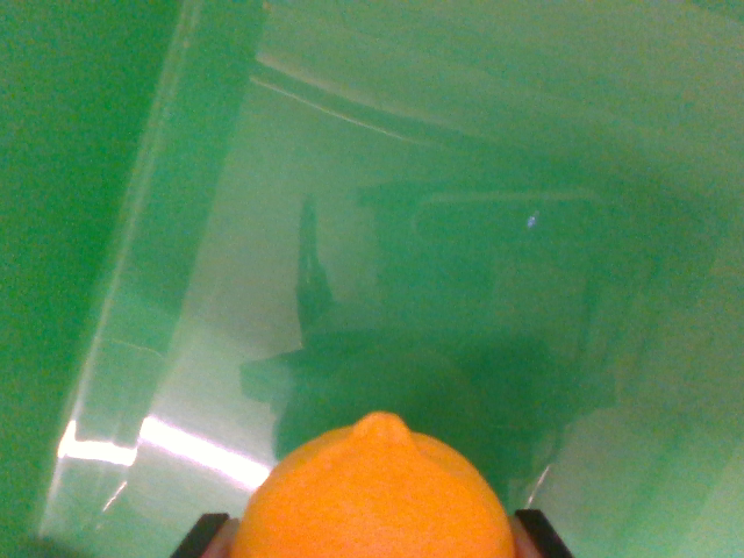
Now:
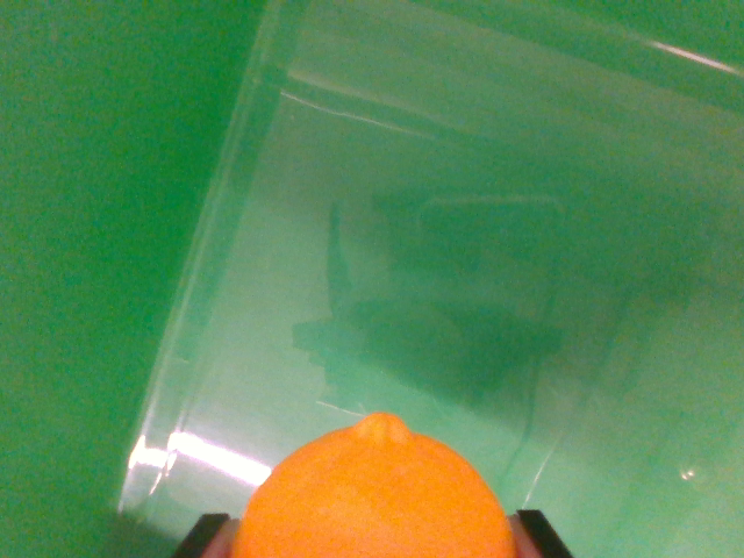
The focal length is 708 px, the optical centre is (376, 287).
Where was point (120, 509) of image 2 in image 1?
[41, 532]
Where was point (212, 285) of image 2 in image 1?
[161, 235]
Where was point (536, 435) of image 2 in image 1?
[597, 438]
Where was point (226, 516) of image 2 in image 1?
on the gripper
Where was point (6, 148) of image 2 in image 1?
out of view
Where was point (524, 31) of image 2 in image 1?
out of view
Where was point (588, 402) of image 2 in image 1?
[669, 394]
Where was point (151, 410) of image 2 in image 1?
[82, 403]
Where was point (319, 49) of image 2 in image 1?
out of view
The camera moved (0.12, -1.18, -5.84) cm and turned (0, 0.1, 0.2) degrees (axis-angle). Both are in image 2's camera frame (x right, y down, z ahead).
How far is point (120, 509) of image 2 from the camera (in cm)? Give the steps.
Match in image 1: (41, 532)
Lens distortion: small
Without the rotation = (41, 532) rotated by (0, -0.1, -0.2) degrees = (40, 533)
Parallax in x = 40 - 120 = -80 px
Pixels from centre = 40 - 376 = -336 px
Depth = (focal length · move right - pixels from centre · move ahead) / parallax = (708 · 0.12 - (-336) · (-5.84)) / (-80) = (84.96 - 1962.24) / (-80) = -1877.28 / (-80) = 23.5 cm
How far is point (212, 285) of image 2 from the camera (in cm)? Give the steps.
Match in image 1: (161, 235)
Lens distortion: small
Without the rotation = (161, 235) rotated by (0, -0.1, -0.2) degrees = (159, 236)
Parallax in x = 159 - 212 = -53 px
Pixels from centre = 159 - 376 = -217 px
Depth = (focal length · move right - pixels from centre · move ahead) / parallax = (708 · 0.12 - (-217) · (-5.84)) / (-53) = (84.96 - 1267.28) / (-53) = -1182.32 / (-53) = 22.3 cm
